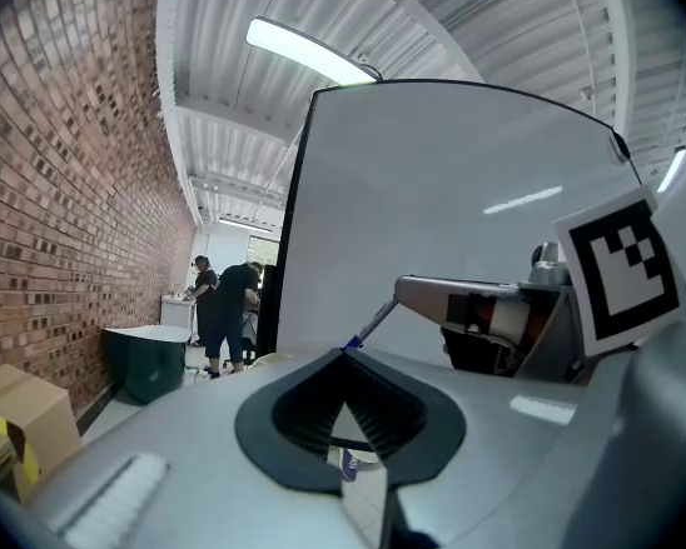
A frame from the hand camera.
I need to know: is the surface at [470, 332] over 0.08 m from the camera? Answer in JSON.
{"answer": true}
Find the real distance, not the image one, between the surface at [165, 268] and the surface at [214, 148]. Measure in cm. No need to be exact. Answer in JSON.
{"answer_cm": 191}
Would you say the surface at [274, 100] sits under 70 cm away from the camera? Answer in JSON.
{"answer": false}
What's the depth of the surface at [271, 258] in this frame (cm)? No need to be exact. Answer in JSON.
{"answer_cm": 365}
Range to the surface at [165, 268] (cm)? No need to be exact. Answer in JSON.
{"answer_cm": 219}
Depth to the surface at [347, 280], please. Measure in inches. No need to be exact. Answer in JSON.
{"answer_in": 13}
